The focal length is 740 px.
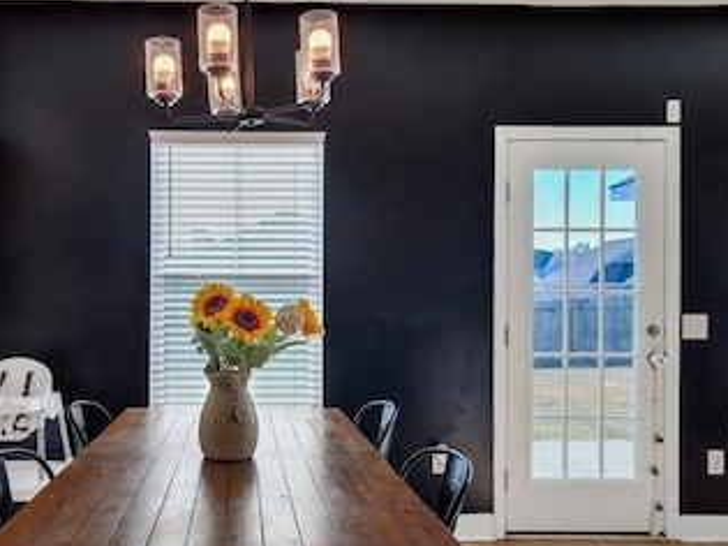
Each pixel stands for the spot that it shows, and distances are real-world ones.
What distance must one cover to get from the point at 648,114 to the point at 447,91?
1.07m

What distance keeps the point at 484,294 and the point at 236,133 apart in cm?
154

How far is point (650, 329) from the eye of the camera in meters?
4.13

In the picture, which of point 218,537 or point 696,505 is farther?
point 696,505

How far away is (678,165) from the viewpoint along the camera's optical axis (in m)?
4.21

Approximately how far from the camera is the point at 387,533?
54.7 inches

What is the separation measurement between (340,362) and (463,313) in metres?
0.69

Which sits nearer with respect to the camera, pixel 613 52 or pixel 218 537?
pixel 218 537

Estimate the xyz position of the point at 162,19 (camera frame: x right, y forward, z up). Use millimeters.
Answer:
(-1053, 3827, 1308)

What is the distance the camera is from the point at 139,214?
3.76 meters

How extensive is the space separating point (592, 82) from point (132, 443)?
10.3ft

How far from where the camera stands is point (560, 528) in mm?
4003

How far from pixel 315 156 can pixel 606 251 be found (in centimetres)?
161

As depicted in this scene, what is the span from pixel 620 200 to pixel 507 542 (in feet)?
6.18

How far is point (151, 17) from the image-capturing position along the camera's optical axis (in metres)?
3.82

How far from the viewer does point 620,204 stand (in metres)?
4.16

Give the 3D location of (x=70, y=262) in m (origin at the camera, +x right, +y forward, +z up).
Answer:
(-1.53, 3.69, 0.06)

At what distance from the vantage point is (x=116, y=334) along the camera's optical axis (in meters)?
3.71

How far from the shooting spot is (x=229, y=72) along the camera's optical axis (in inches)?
87.9

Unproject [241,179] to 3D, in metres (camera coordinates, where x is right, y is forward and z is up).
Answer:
(-0.65, 3.86, 0.48)
